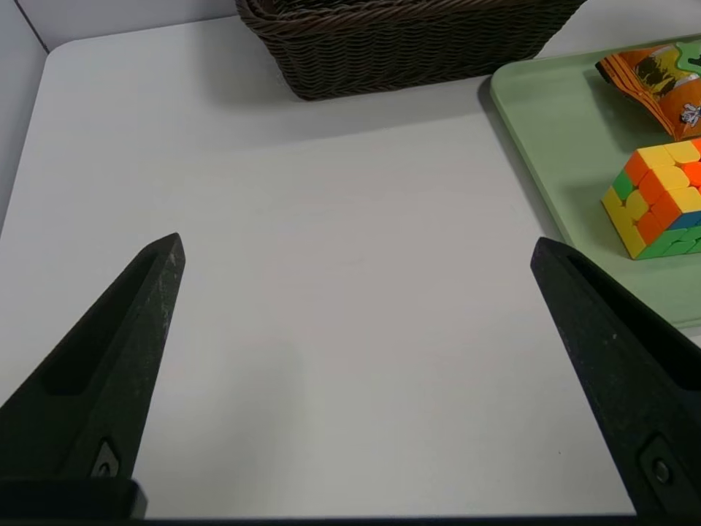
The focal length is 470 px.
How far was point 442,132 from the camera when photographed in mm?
409

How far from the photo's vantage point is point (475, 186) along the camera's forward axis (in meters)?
0.38

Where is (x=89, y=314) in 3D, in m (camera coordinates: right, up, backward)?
(-0.051, -0.010, -0.089)

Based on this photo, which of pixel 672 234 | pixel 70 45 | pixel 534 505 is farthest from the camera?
pixel 70 45

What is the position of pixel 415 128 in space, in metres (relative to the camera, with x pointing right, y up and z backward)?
(0.056, 0.116, -0.412)

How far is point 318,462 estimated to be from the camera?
27.2cm

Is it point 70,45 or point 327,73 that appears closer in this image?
point 327,73

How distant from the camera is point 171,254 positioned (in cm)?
11.3

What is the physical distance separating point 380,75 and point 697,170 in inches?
9.69

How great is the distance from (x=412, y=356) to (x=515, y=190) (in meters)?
0.16

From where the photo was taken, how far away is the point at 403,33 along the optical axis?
1.214 ft

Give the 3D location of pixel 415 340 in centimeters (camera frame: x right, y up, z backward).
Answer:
(4.2, -5.1, -31.0)

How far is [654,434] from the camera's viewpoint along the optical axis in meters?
0.08

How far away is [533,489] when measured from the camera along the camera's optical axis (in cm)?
26.3

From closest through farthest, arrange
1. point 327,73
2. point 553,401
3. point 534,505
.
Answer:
1. point 534,505
2. point 553,401
3. point 327,73

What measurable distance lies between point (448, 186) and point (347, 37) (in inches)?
5.44

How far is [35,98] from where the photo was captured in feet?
1.50

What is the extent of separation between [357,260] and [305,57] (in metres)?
0.17

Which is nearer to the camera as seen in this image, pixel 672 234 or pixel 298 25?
pixel 672 234

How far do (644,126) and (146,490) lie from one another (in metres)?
0.46

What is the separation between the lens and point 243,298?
329 mm

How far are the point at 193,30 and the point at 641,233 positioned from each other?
1.542 feet
